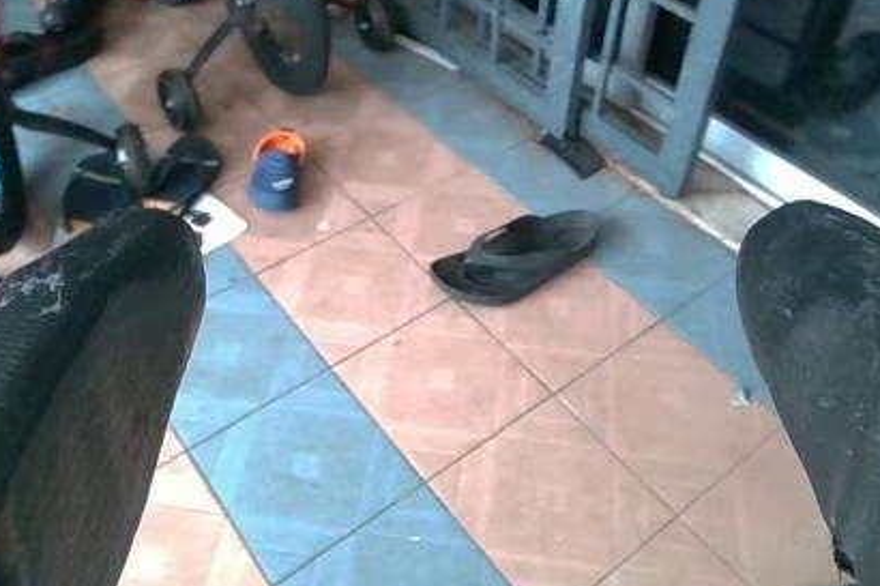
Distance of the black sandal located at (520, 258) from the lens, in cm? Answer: ~118.4 centimetres
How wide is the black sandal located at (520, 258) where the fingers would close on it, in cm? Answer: ~9.9 centimetres
